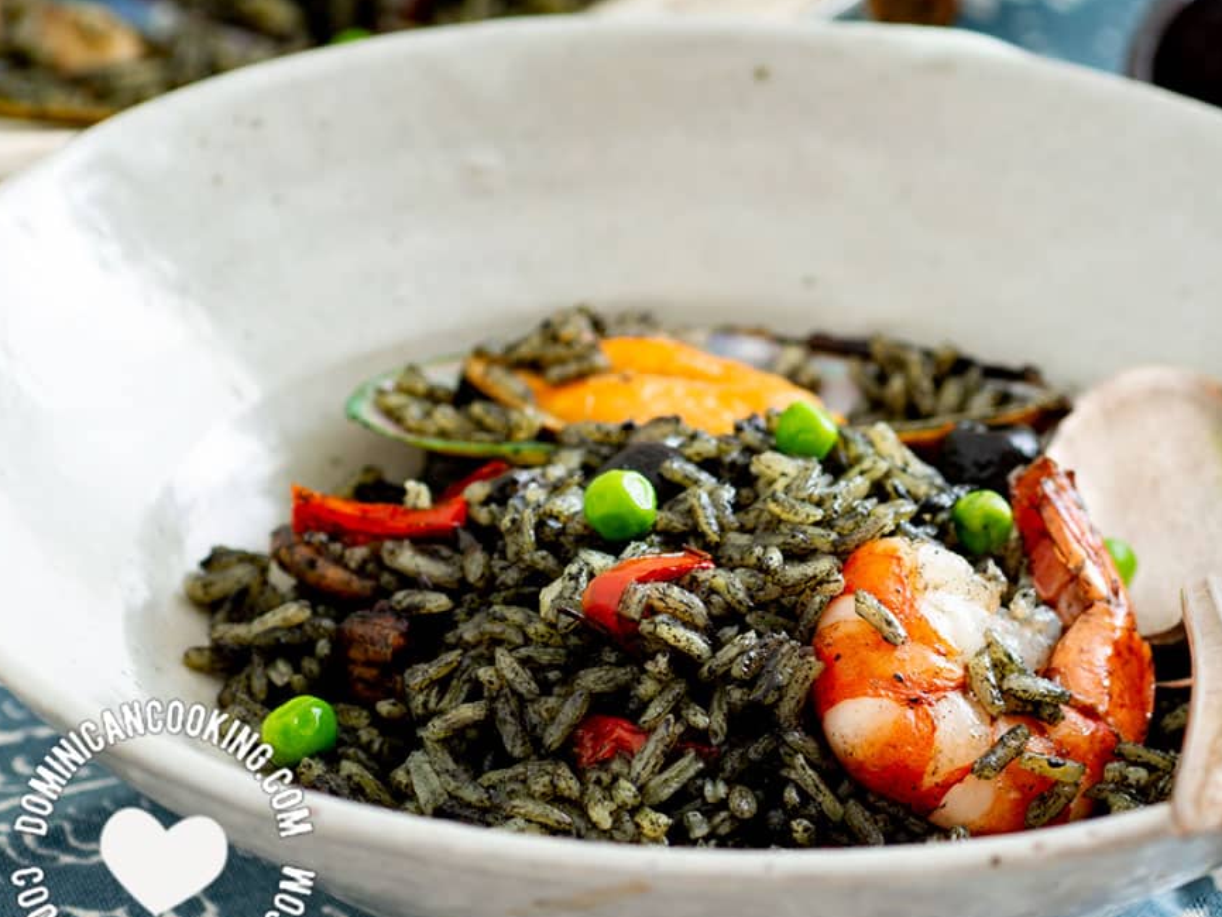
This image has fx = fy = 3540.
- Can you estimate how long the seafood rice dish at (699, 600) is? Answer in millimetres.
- About 117 millimetres.
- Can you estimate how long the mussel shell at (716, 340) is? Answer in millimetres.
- About 102 millimetres.
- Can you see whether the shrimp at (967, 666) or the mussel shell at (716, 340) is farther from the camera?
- The mussel shell is more distant.
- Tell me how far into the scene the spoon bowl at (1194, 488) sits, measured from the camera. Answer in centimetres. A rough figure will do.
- Approximately 48 centimetres.
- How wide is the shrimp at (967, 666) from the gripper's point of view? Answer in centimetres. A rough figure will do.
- 4 centimetres or so.
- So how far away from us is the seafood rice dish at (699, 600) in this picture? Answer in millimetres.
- Depth: 428 millimetres.
